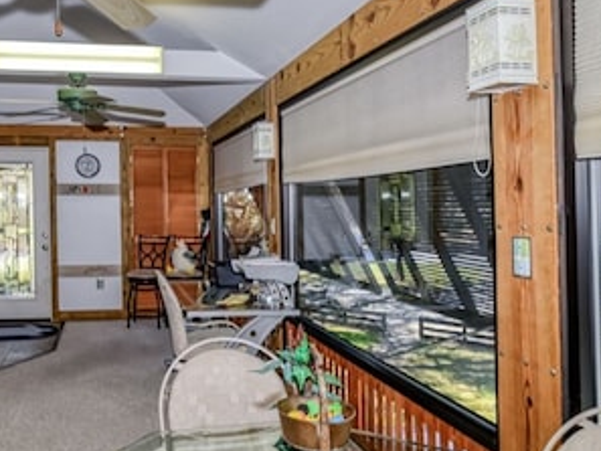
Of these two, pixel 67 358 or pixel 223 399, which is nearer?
pixel 223 399

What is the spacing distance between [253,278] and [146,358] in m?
2.03

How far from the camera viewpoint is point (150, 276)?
607 cm

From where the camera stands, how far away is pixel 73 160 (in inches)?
260

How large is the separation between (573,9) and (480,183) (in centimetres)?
68

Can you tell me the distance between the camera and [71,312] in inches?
260

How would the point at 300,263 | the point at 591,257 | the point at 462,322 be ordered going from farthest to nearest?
the point at 300,263
the point at 462,322
the point at 591,257

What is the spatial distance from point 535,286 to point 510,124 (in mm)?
516

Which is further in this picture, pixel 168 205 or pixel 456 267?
pixel 168 205

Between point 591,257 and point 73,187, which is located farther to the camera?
point 73,187

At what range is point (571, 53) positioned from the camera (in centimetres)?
178

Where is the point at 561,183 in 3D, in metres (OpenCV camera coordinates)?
(0.72, -0.13, 1.80)

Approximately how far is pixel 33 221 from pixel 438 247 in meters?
5.55

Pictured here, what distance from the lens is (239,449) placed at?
182 cm

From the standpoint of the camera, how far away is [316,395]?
1.29 meters

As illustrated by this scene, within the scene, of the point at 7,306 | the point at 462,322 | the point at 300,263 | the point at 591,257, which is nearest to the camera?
the point at 591,257

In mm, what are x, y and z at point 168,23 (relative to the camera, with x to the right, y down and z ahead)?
(-1071, -1625, 4269)

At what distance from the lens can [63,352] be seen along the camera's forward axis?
5.12 meters

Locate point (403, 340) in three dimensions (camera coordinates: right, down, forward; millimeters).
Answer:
(474, 577, 2972)

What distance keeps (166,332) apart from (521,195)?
16.1 feet

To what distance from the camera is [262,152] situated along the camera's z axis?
170 inches

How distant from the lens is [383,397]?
289 centimetres

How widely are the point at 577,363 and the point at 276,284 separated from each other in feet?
7.54
